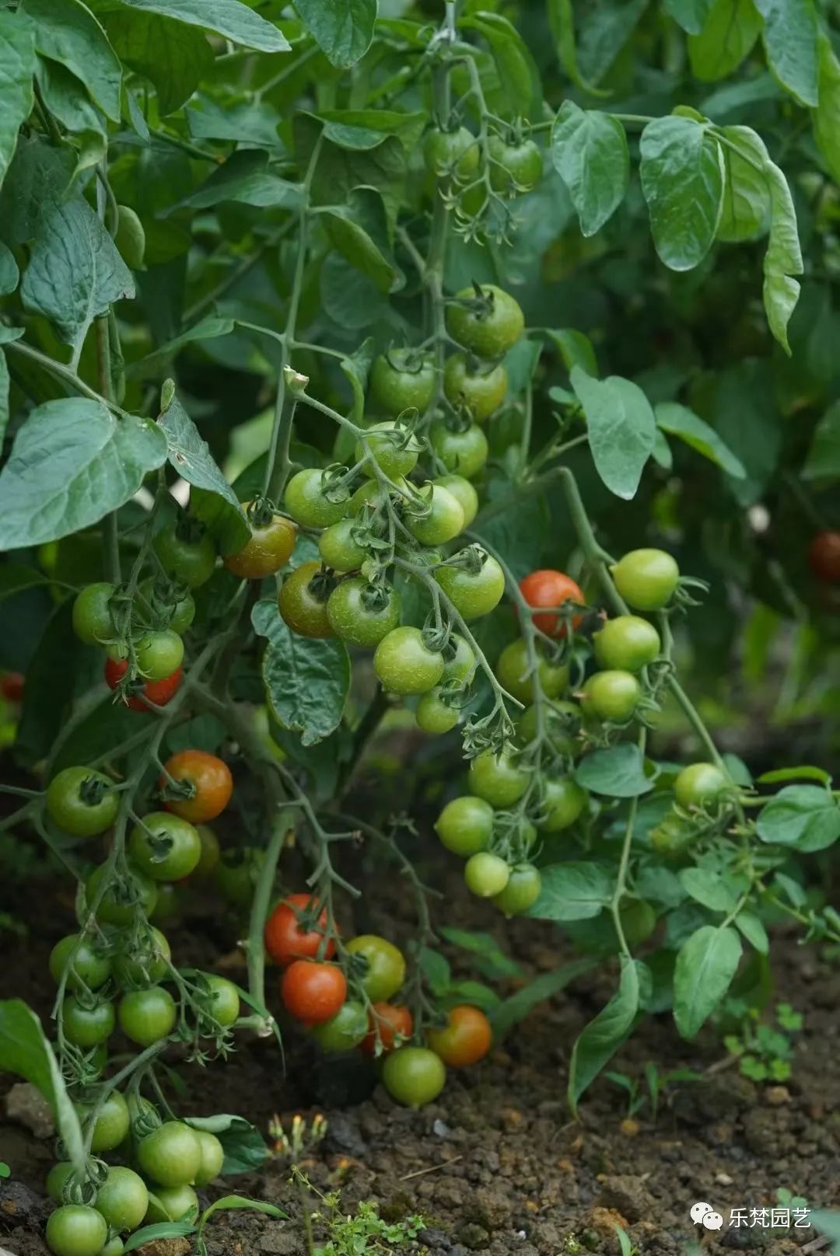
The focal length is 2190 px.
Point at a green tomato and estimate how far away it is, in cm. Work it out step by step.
Position in the image: (485, 320)
Endpoints: (449, 305), (519, 336)
Apparent size = sqrt((519 - 449)^2 + (336 - 305)^2) = 77 px
Physical size: about 3.3 cm
Distance from the camera = focal length * physical size / apparent size = 2190 * 3.3 / 77 = 93.9 cm
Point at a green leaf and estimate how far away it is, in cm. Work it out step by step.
Position in the image: (204, 480)
Endpoints: (167, 407), (239, 549)
Apparent size = sqrt((239 - 167)^2 + (549 - 407)^2) = 159 px
Physical size: about 6.0 cm
Distance from the camera = focal length * physical size / apparent size = 2190 * 6.0 / 159 = 82.6 cm
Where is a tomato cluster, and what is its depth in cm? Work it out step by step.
Position in the image: (365, 1000)
Endpoints: (269, 919), (446, 1068)
Apparent size = sqrt((446 - 269)^2 + (1068 - 919)^2) = 231 px
Physical size: about 10.2 cm
Distance from the camera = focal length * physical size / apparent size = 2190 * 10.2 / 231 = 96.7 cm
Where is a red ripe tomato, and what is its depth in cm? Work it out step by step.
Position in the image: (201, 784)
Endpoints: (183, 750), (211, 819)
Apparent size = sqrt((211 - 183)^2 + (819 - 750)^2) = 74 px
Physical size: about 3.2 cm
Distance from the camera = focal length * physical size / apparent size = 2190 * 3.2 / 74 = 94.7 cm
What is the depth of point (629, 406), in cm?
93.7
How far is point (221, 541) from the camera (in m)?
0.868
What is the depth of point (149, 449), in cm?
77.2
